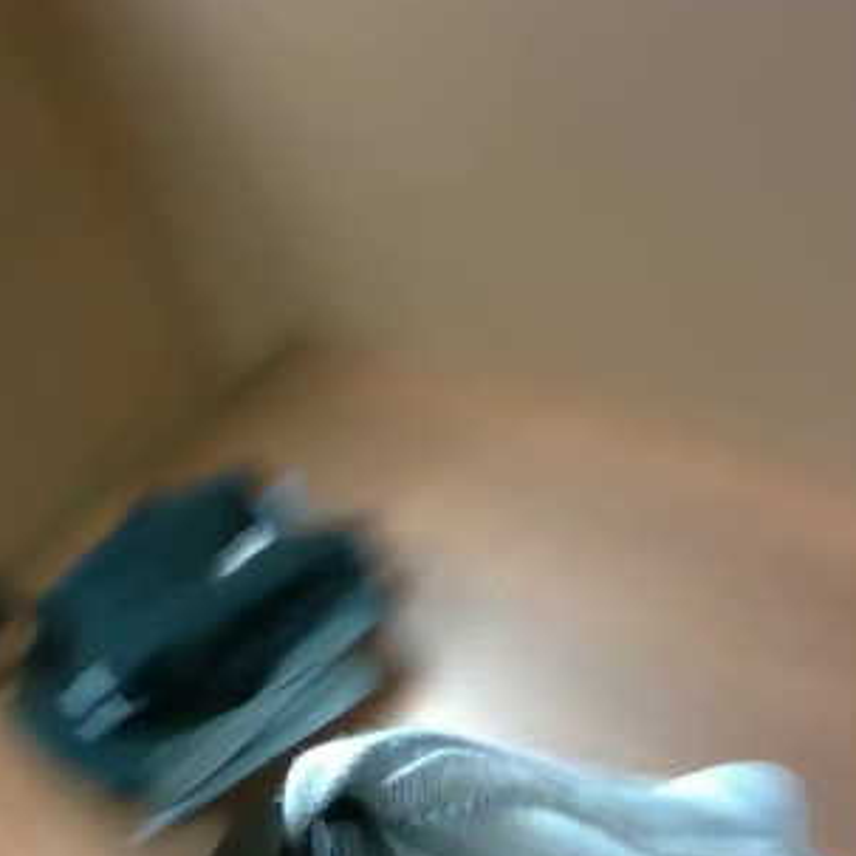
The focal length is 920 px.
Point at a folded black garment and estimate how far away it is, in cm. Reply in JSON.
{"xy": [210, 654], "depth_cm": 59.4}
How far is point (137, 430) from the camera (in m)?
0.997
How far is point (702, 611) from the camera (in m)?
0.607
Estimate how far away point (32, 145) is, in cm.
84.0
